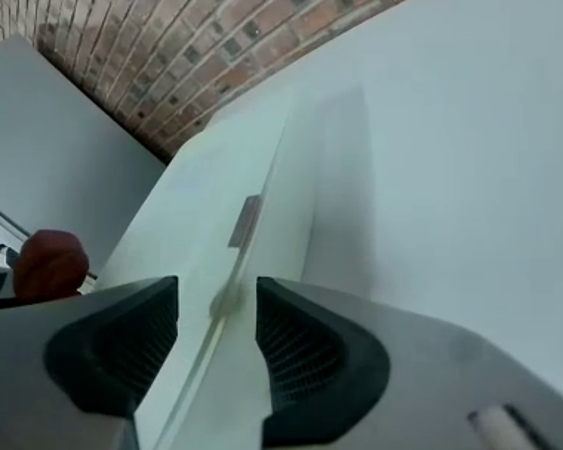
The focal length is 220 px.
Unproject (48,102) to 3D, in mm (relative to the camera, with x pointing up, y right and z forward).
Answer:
(362, -739, 392)

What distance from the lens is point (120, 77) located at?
0.496 metres

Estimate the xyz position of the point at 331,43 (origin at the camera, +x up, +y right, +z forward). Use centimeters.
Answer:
(34.6, 12.0, 35.9)

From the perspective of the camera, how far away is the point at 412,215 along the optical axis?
0.158 meters

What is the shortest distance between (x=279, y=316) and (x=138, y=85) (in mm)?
783

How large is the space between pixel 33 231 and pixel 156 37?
0.658 m

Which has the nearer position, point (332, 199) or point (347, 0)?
point (332, 199)

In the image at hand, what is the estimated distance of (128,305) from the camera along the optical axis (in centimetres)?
6.6

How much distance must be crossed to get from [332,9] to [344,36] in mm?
60

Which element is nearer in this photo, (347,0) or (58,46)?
(347,0)

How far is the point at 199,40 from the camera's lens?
0.391 m

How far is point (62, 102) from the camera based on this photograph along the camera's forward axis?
1.423 ft

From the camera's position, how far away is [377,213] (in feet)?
0.576

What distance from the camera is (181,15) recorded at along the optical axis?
332 millimetres

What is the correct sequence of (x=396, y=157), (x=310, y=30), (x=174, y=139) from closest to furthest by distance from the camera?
1. (x=396, y=157)
2. (x=310, y=30)
3. (x=174, y=139)

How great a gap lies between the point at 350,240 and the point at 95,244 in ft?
2.368

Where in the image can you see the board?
(199, 196)

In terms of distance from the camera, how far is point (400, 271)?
0.486ft
